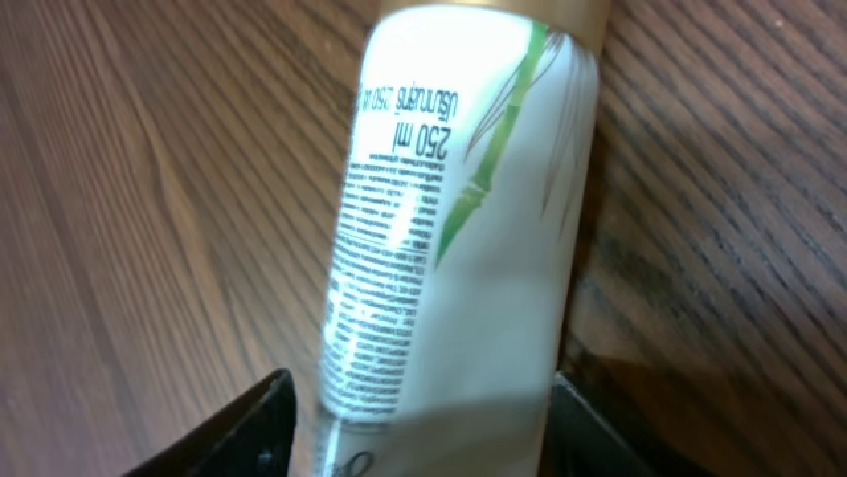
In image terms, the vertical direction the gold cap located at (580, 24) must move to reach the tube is down.
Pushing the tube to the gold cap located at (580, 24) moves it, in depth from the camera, farther
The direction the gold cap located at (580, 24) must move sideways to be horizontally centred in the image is left.
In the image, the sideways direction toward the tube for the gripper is right.
